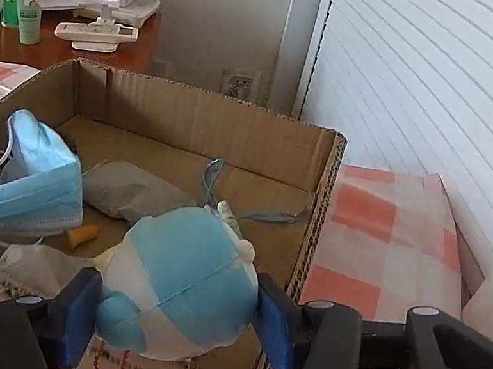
Would the cardboard box @ <162, 126> need to be nudged right or left to be horizontally centred in the image? Answer: right
Robot gripper fingers open to 60 mm: is the blue-and-white soft toy narrow enough to fit between them? Answer: yes
in the picture, is the cardboard box @ <162, 126> down or up relative to the blue-and-white soft toy? Answer: up
If someone dragged the cardboard box @ <162, 126> to the blue-and-white soft toy, would that drag bring the object closer to the camera or farther from it? Answer: closer
